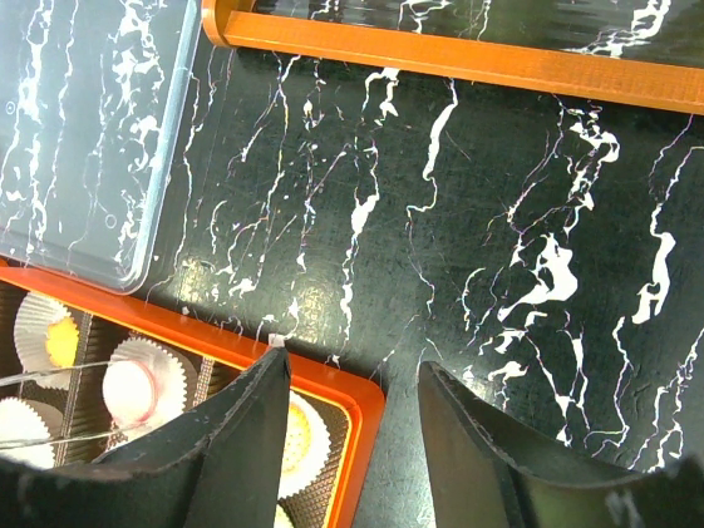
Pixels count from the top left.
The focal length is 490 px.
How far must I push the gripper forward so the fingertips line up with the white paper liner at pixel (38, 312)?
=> about 16.6 centimetres
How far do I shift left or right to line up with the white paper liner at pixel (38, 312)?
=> left 24.9 centimetres
